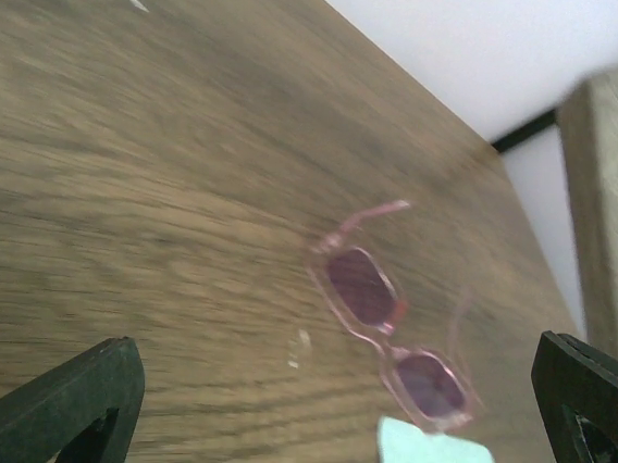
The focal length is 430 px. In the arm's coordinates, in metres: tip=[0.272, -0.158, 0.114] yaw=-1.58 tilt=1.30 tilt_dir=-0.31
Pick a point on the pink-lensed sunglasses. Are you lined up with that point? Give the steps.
Pink-lensed sunglasses: at (391, 316)
Going straight down, the gripper lands at: (121, 444)
Gap right in the image ≈ 0.166 m
Gap up in the image ≈ 0.112 m
Image right, in the arm's axes = (cos(yaw), sin(yaw)) = (cos(-1.58), sin(-1.58)) = (-0.009, -1.000)
Image up, in the arm's axes = (-sin(yaw), cos(yaw)) = (1.000, -0.009)
Move = gap right × image right + gap up × image up = 0.166 × (-0.009, -1.000) + 0.112 × (1.000, -0.009) = (0.111, -0.167) m
Target = tip + move = (0.272, -0.158) + (0.111, -0.167) = (0.383, -0.325) m
Length of the move = √(0.111² + (-0.167)²) = 0.201 m
Lined up (within 0.02 m)? 0.201 ≥ 0.02, so no
